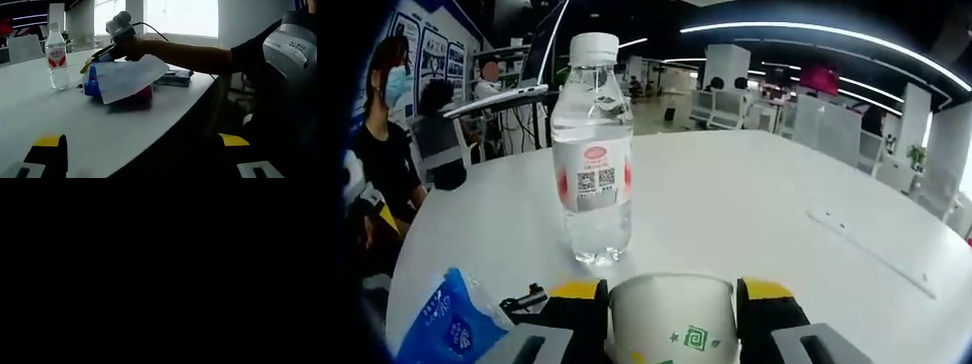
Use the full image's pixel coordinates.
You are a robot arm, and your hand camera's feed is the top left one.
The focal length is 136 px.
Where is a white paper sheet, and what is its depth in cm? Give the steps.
Position in the image: (128, 78)
Opposite edges: (98, 84), (166, 72)
Span in the image = sqrt((166 - 98)**2 + (84 - 72)**2) = 69 px
Physical span ~ 12.9 cm
Depth = focal length * physical span / span in the image = 136 * 12.9 / 69 = 25.4 cm
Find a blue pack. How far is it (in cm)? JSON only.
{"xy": [93, 85], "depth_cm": 25.3}
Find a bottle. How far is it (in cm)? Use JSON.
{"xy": [57, 64], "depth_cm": 29.1}
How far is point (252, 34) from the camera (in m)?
1.660
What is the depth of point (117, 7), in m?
3.784
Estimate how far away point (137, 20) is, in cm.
332.7
